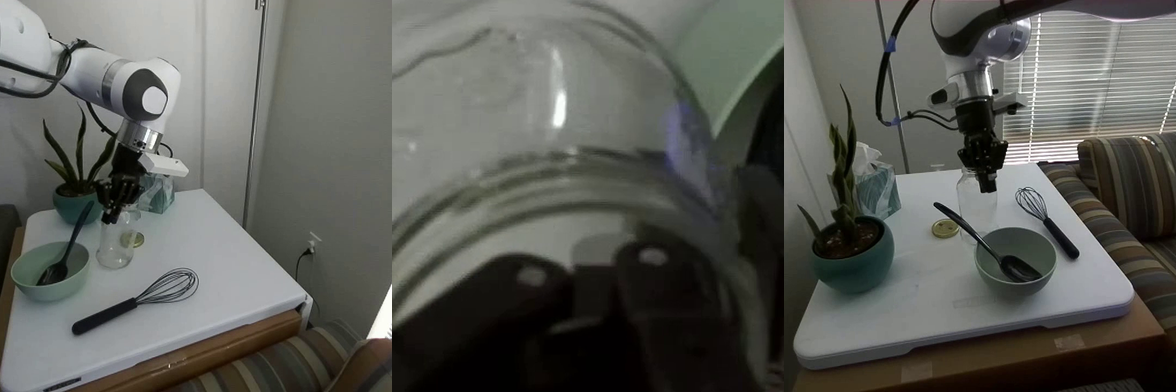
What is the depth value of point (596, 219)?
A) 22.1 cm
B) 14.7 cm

B

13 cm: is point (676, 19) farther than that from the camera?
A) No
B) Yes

B

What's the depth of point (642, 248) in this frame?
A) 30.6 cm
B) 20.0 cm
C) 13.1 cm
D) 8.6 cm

C

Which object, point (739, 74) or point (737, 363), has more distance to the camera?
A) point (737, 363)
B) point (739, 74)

B

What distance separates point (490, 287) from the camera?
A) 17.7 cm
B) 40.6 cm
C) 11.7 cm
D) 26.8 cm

C

